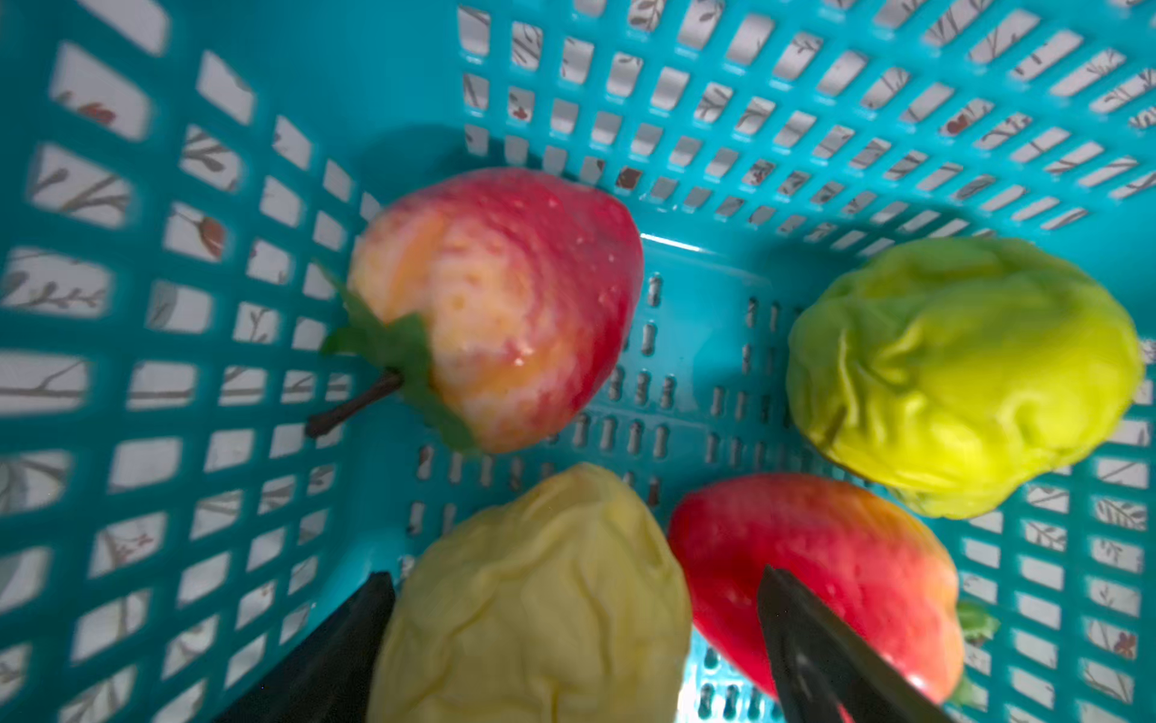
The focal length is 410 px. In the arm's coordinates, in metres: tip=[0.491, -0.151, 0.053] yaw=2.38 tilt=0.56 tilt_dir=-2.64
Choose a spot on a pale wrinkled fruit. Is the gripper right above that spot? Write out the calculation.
Pale wrinkled fruit: at (539, 623)
Spot straight below the gripper: (575, 596)
Offset right in the image: about -0.011 m
Offset up in the image: about 0.009 m, after correcting for the viewing angle (in raw pixels, the point is below the landing spot)
Image right, in the arm's axes = (cos(yaw), sin(yaw)) = (cos(2.38), sin(2.38)) = (-0.724, 0.690)
Image up, in the arm's axes = (-sin(yaw), cos(yaw)) = (-0.690, -0.724)
Move = offset right * image right + offset up * image up = -0.011 * (-0.724, 0.690) + 0.009 * (-0.690, -0.724) = (0.002, -0.014) m
Target = tip + move = (0.491, -0.151) + (0.002, -0.014) = (0.493, -0.165) m
Distance to move = sqrt(0.002^2 + (-0.014)^2) = 0.014 m
Lined up (within 0.02 m)? 0.014 < 0.02, so yes
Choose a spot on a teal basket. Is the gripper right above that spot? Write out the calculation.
Teal basket: at (801, 134)
Spot straight below the gripper: (575, 596)
Offset right in the image: about 0.052 m
Offset up in the image: about 0.101 m
Image right, in the arm's axes = (cos(yaw), sin(yaw)) = (cos(2.38), sin(2.38)) = (-0.724, 0.690)
Image up, in the arm's axes = (-sin(yaw), cos(yaw)) = (-0.690, -0.724)
Move = offset right * image right + offset up * image up = 0.052 * (-0.724, 0.690) + 0.101 * (-0.690, -0.724) = (-0.107, -0.037) m
Target = tip + move = (0.491, -0.151) + (-0.107, -0.037) = (0.384, -0.188) m
Distance to move = sqrt((-0.107)^2 + (-0.037)^2) = 0.113 m
Lined up (within 0.02 m)? 0.113 >= 0.02, so no
